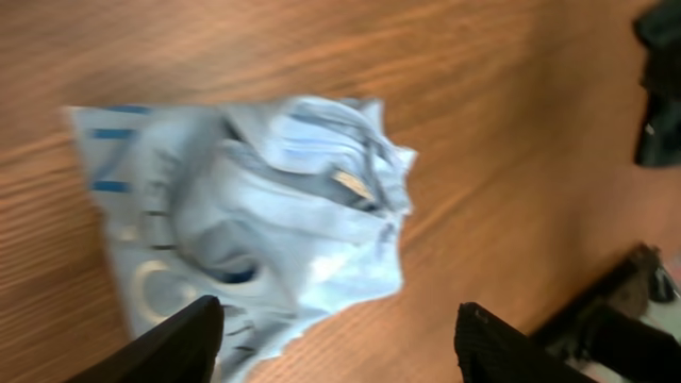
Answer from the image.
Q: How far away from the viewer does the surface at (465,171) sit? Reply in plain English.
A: The z-distance from the camera to the surface at (465,171) is 32.3 cm.
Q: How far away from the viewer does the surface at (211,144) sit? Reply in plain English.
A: The z-distance from the camera to the surface at (211,144) is 20.2 cm.
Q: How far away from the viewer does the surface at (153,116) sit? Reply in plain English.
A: The z-distance from the camera to the surface at (153,116) is 21.1 cm.
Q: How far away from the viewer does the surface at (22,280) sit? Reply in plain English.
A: The z-distance from the camera to the surface at (22,280) is 20.3 cm.
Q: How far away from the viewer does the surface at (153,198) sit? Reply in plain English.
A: The z-distance from the camera to the surface at (153,198) is 20.9 cm.
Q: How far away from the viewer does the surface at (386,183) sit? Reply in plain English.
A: The z-distance from the camera to the surface at (386,183) is 23.2 cm.
